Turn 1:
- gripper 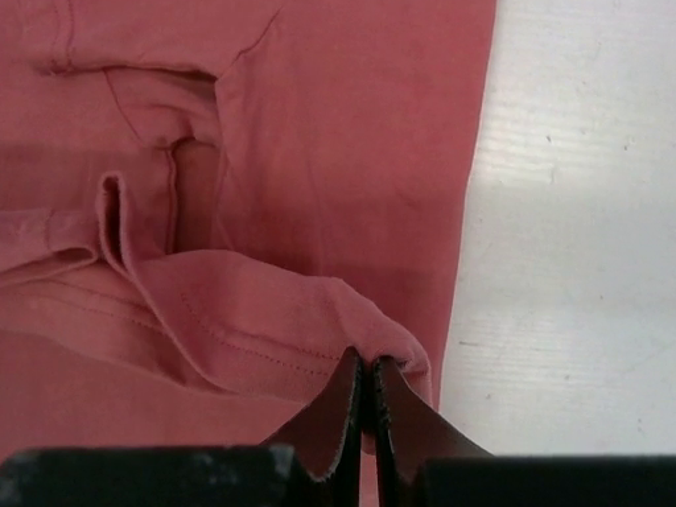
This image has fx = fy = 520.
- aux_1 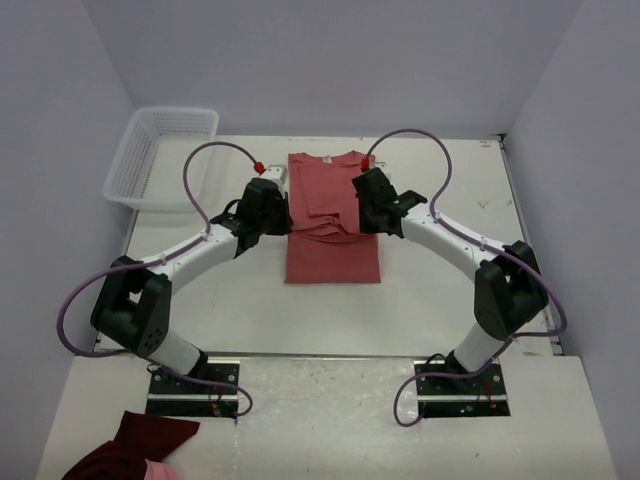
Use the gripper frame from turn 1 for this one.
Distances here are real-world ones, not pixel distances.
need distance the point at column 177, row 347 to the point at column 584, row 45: 207mm
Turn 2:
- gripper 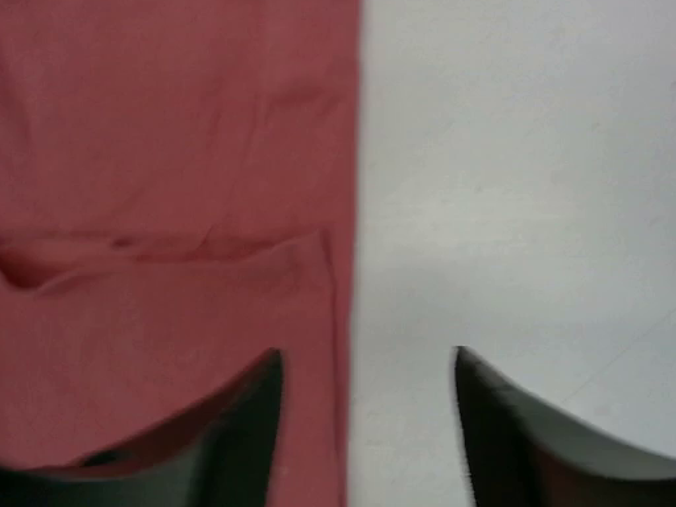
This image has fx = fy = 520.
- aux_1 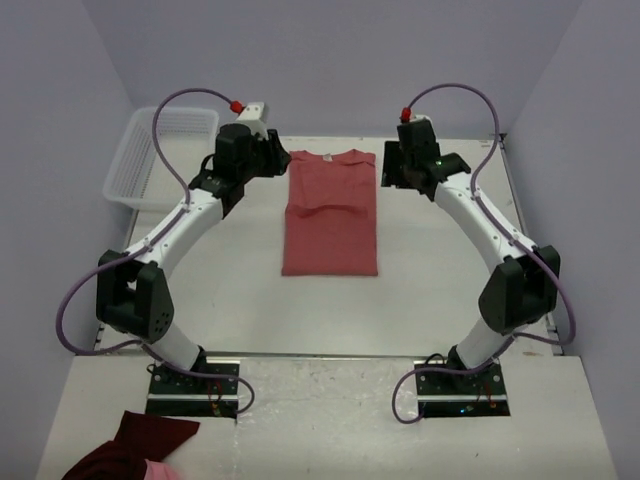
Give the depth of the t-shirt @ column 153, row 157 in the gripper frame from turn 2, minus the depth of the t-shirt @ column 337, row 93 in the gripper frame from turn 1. 124mm
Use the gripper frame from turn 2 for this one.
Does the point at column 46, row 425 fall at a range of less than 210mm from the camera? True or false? False
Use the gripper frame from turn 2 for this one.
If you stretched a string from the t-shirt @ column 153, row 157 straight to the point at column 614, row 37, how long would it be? 303mm
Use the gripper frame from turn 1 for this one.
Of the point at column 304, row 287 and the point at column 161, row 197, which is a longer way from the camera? The point at column 161, row 197
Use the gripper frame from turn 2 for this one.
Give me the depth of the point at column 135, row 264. 350mm
